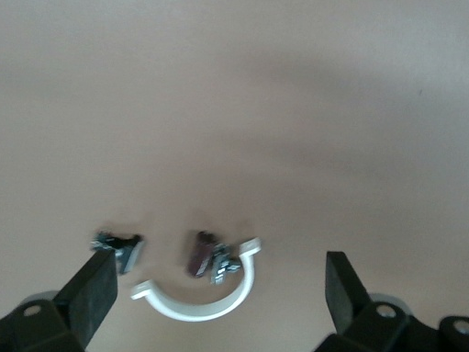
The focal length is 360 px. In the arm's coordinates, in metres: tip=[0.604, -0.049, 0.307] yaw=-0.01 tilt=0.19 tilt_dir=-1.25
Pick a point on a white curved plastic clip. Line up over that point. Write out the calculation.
White curved plastic clip: at (178, 311)
Going straight down, the gripper lands at: (219, 119)
Error right in the image ≈ -0.073 m
Error up in the image ≈ -0.293 m
Image right, in the arm's axes = (cos(yaw), sin(yaw)) = (cos(-0.01), sin(-0.01)) = (1.000, -0.010)
Image up, in the arm's axes = (-sin(yaw), cos(yaw)) = (0.010, 1.000)
Move = error right × image right + error up × image up = -0.073 × (1.000, -0.010) + (-0.293) × (0.010, 1.000) = (-0.076, -0.292) m
Target = tip + move = (0.604, -0.049) + (-0.076, -0.292) = (0.528, -0.341) m
Length of the move = √((-0.076)² + (-0.292)²) = 0.302 m
Already lined up (within 0.02 m)? 0.302 ≥ 0.02, so no
